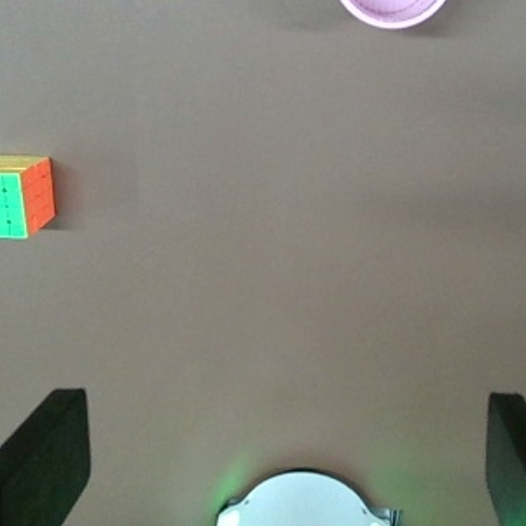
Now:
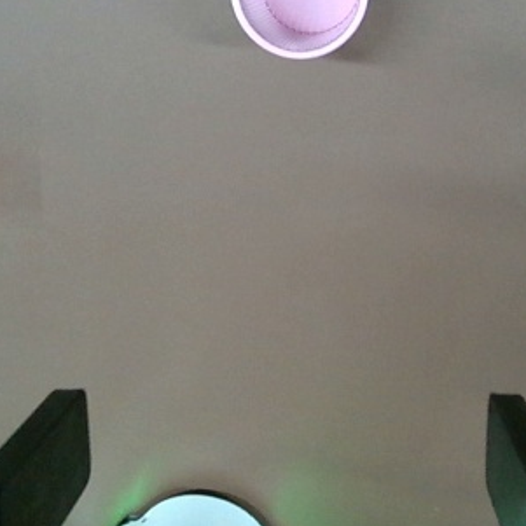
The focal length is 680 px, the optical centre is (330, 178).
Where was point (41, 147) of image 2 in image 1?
[137, 142]
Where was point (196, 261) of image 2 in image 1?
[288, 240]
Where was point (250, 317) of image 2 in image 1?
[342, 291]
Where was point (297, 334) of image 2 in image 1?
[388, 304]
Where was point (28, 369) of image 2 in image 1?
[129, 361]
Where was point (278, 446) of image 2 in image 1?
[373, 417]
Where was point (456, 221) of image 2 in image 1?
out of view
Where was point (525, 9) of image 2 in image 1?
out of view
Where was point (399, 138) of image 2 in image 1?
[476, 106]
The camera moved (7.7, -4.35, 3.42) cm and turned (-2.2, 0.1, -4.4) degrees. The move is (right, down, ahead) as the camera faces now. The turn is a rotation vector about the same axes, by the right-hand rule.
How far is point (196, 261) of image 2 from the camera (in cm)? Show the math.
Match in image 1: (288, 240)
Lens distortion: small
Corrected for the turn = (288, 240) rotated by (2.2, -0.1, 4.4) degrees = (283, 210)
Parallax in x = 283 - 196 = 87 px
Pixels from centre = 283 - 330 = -47 px
Depth = (focal length · move right - pixels from centre · move ahead) / parallax = (680 · 7.7 - (-47) · 3.42) / 87 = (5236 - (-160.74)) / 87 = 5396.74 / 87 = 62.0 cm
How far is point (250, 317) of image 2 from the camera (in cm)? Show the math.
Match in image 1: (342, 291)
Lens distortion: small
Corrected for the turn = (342, 291) rotated by (2.2, -0.1, 4.4) degrees = (333, 265)
Parallax in x = 333 - 250 = 83 px
Pixels from centre = 333 - 330 = 3 px
Depth = (focal length · move right - pixels from centre · move ahead) / parallax = (680 · 7.7 - 3 · 3.42) / 83 = (5236 - 10.26) / 83 = 5225.74 / 83 = 63.0 cm
